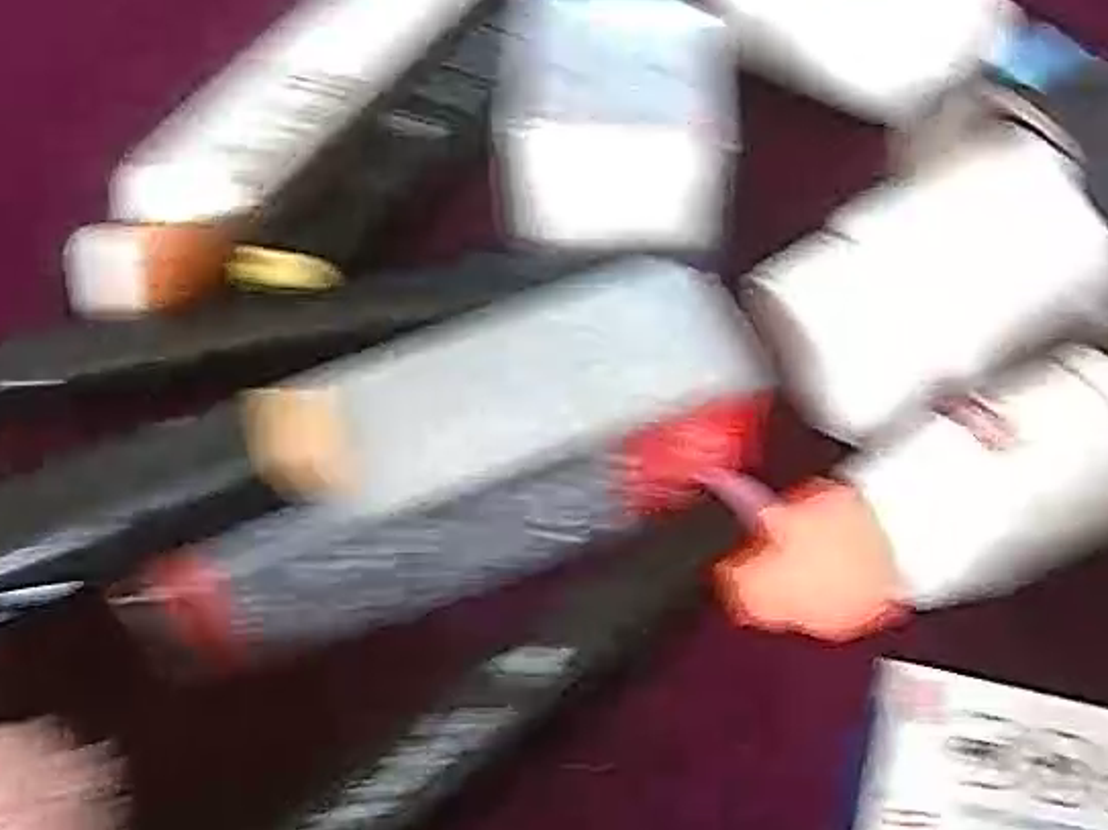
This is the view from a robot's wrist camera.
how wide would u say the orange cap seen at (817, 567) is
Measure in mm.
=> About 25 millimeters.
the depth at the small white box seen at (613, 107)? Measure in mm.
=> About 204 millimeters.
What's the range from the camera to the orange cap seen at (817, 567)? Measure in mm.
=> About 171 millimeters.
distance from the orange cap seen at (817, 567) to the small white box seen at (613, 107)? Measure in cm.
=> About 8.8 centimeters.
